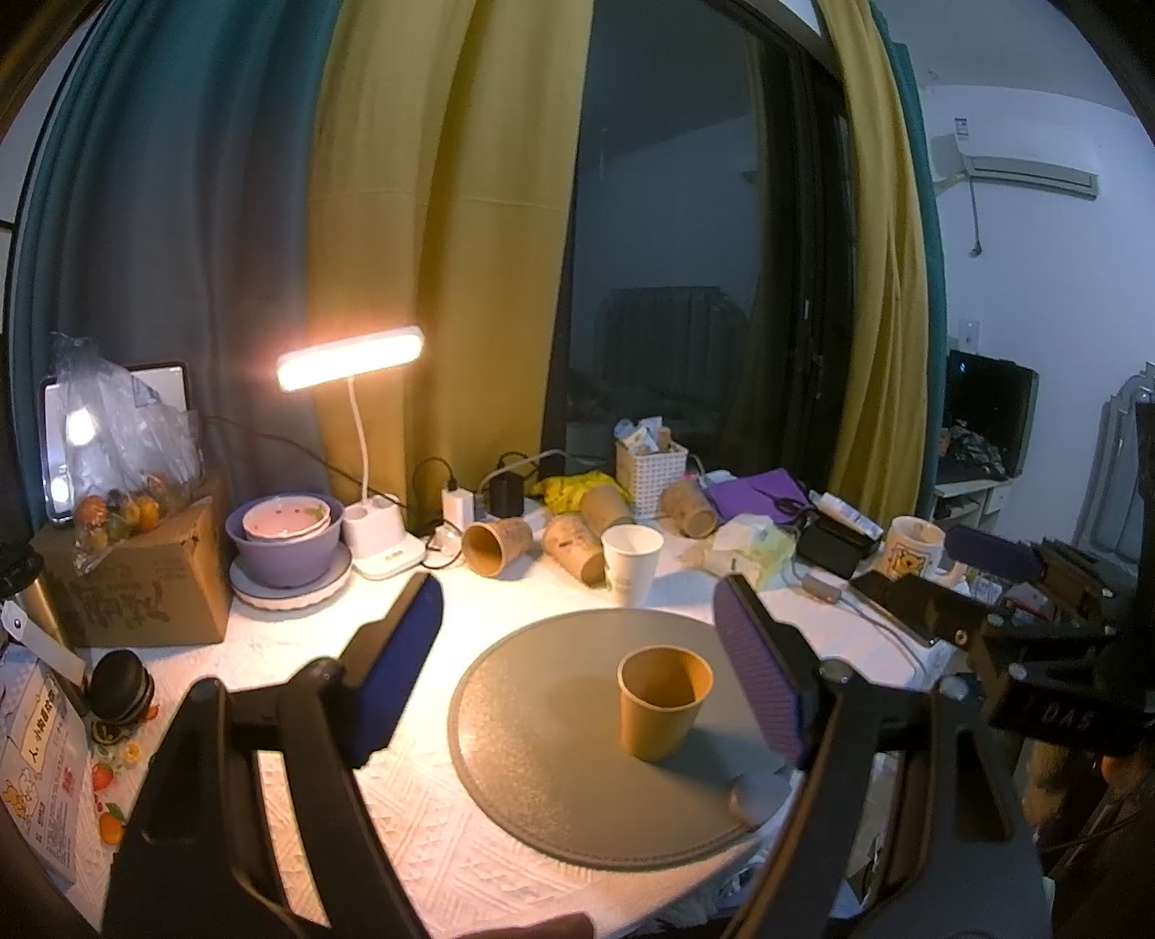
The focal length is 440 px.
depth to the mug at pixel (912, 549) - 47.0 centimeters
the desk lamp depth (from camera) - 56.1 centimeters
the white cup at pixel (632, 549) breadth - 5.8 centimeters
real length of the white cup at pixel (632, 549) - 9.9 centimeters
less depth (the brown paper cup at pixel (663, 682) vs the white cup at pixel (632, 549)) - the brown paper cup
